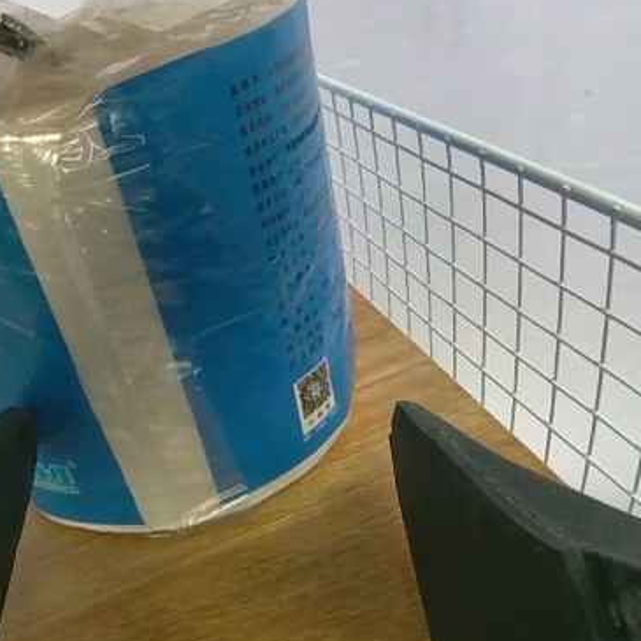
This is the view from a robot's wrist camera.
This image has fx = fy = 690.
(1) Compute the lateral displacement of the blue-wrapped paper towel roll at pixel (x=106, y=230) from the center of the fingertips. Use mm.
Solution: I'd say 17 mm to the left.
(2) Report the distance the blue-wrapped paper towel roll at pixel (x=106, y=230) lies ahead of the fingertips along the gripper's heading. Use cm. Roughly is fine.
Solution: Approximately 1 cm.
